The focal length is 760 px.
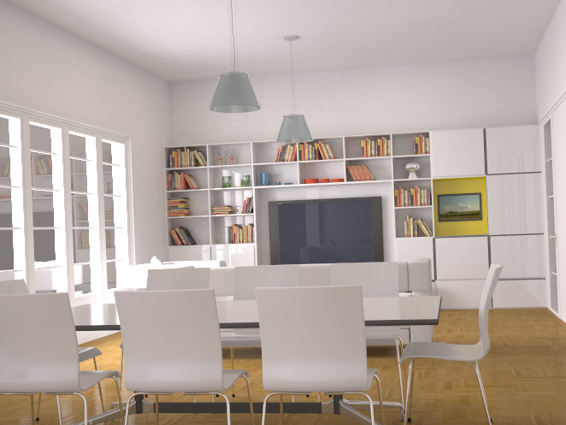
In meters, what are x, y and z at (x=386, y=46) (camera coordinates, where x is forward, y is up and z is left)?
(9.77, 2.14, -1.34)

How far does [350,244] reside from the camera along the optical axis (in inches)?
427

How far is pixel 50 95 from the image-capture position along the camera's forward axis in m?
8.18

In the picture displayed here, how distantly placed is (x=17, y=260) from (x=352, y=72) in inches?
222

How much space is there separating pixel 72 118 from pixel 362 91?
431 centimetres

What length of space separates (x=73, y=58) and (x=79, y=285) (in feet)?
8.40

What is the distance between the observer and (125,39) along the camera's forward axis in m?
9.09

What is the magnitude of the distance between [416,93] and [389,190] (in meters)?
1.44

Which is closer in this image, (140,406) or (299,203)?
(140,406)

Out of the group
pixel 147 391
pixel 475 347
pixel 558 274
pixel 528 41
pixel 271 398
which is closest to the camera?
pixel 147 391

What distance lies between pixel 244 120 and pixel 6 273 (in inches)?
195

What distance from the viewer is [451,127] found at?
35.2 ft

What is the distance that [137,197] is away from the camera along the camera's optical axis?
404 inches

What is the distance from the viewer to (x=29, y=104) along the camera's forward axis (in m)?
7.78

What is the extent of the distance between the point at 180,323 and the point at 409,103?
8034mm

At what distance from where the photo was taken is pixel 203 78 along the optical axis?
37.5 feet

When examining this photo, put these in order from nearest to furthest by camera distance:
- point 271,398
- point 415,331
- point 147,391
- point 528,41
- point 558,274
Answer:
point 147,391 < point 271,398 < point 415,331 < point 558,274 < point 528,41

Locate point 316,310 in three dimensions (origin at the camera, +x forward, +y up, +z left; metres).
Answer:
(3.28, -0.43, -0.15)

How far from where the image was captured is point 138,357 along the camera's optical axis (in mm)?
3521

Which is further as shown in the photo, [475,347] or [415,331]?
[415,331]

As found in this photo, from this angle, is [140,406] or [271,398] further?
[271,398]

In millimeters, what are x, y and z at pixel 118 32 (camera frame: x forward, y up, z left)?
(8777, 2043, 1868)

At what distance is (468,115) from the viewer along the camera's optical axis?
10.7 m
